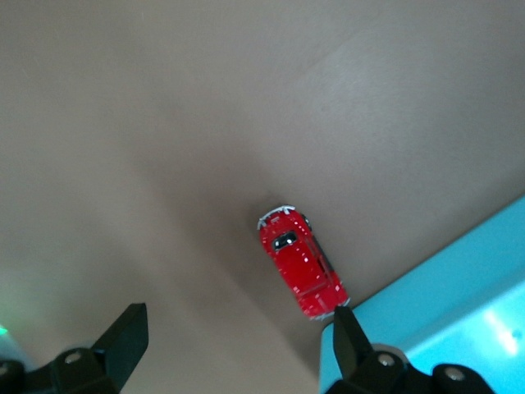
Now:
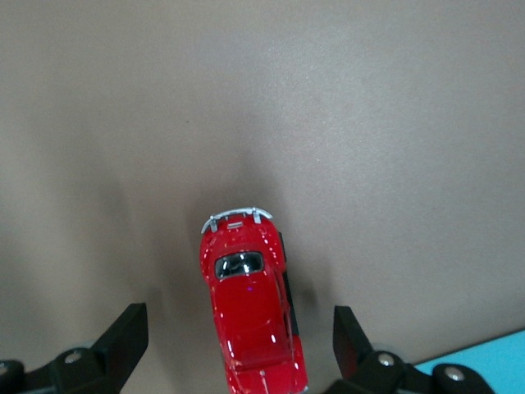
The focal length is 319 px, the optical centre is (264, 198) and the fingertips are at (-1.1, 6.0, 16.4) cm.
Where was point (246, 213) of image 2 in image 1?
[279, 210]
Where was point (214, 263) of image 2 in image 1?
[270, 244]
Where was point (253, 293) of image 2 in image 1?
[297, 254]
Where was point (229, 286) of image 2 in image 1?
[283, 253]
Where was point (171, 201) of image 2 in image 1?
[234, 217]
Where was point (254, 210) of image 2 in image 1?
[283, 207]
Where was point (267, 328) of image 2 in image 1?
[312, 272]
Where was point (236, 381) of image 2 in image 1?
[303, 303]
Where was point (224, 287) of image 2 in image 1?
[280, 255]
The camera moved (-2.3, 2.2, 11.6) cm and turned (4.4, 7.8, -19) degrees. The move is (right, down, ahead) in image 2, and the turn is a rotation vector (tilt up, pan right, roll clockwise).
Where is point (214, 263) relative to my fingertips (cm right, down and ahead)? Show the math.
Match in image 1: (270, 244)
Lens distortion: small
Without the rotation = (270, 244) rotated by (-4.4, -7.8, 19) degrees = (207, 262)
Disparity in x = 207 − 214 = -7 px, too small to triangulate
Depth ≈ 15.7 cm
Right of the camera = (x − centre x) × depth / focal length = (214 − 264) × 15.7 / 319 = -2.5 cm
Down from the camera = (y − centre y) × depth / focal length = (263 − 198) × 15.7 / 319 = 3.2 cm
Offset = (right, down, depth) − fingertips = (-2.5, 3.2, 15.7) − (-1.1, 6.0, 16.4) = (-1.4, -2.8, -0.7) cm
Would the fingertips close on that exact spot? no
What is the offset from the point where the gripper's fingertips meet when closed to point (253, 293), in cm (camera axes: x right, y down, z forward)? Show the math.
Match in image 1: (297, 254)
Lens distortion: small, but the point shifts too little to triangulate reliably
Depth ≈ 15.2 cm
Right of the camera = (x − centre x) × depth / focal length = (253 − 264) × 15.2 / 319 = -0.5 cm
Down from the camera = (y − centre y) × depth / focal length = (293 − 198) × 15.2 / 319 = 4.5 cm
Offset = (right, down, depth) − fingertips = (-0.5, 4.5, 15.2) − (-1.1, 6.0, 16.4) = (0.6, -1.5, -1.2) cm
Would the fingertips close on that exact spot? maybe
